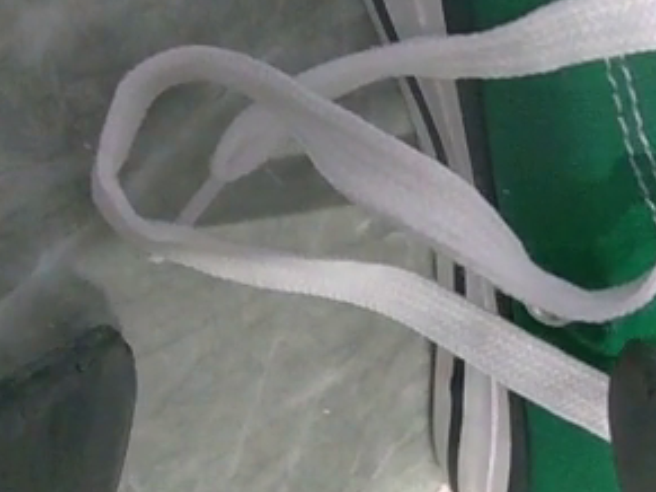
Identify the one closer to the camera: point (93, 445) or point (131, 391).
point (93, 445)
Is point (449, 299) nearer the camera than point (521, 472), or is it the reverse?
point (449, 299)
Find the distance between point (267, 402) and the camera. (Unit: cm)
18.4
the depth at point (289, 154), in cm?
15.8
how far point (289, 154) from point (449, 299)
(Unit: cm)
3.5
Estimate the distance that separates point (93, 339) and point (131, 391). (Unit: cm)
1.9
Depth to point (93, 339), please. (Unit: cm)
13.9
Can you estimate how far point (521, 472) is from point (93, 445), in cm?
9.3
